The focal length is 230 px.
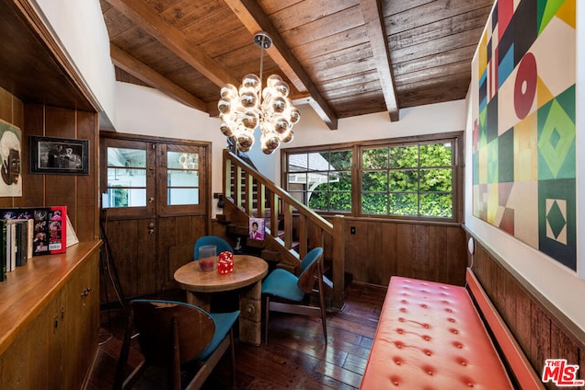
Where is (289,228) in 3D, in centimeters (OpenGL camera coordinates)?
(-4, -42, -291)

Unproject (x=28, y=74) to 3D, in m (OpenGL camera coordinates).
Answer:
(-1.52, 0.69, -1.34)

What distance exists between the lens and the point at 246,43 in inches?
101

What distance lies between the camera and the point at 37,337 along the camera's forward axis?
992mm

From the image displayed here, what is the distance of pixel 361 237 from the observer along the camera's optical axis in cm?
367

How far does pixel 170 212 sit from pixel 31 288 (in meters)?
2.41

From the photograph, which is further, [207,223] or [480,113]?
[207,223]

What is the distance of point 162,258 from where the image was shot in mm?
3314

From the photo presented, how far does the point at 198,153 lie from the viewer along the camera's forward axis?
11.7 ft

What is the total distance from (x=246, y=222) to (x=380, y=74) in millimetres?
2538

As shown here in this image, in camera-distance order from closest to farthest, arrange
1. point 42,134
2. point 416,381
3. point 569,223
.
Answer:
point 569,223 → point 416,381 → point 42,134

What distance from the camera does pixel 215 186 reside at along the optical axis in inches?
144

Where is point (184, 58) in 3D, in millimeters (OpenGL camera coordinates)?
(-1187, 1500, -2550)

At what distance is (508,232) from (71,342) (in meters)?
2.58

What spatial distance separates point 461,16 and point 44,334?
11.5 ft

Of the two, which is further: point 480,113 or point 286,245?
point 286,245

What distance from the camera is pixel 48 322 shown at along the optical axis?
3.57 feet

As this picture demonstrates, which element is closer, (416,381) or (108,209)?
(416,381)

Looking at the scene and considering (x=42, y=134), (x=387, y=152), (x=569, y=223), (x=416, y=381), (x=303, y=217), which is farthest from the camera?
(x=387, y=152)

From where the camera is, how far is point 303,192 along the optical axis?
4.32 meters

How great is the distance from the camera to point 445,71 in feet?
8.84

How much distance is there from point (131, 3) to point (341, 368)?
3.51 metres

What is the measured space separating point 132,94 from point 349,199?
348 cm
